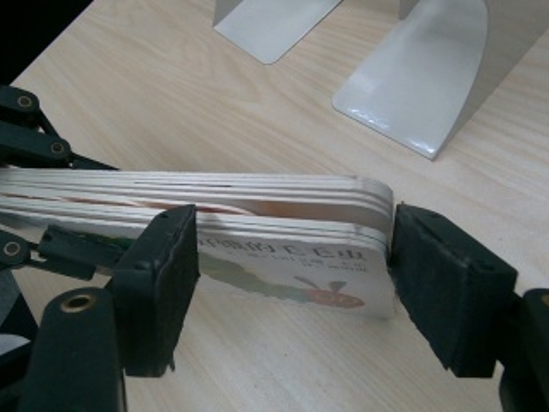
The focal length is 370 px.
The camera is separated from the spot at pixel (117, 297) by 7 cm.
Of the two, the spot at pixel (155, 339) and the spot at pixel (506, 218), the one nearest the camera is the spot at pixel (155, 339).
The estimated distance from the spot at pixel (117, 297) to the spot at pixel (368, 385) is 16 cm.
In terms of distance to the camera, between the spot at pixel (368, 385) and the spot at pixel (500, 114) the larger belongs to the spot at pixel (500, 114).
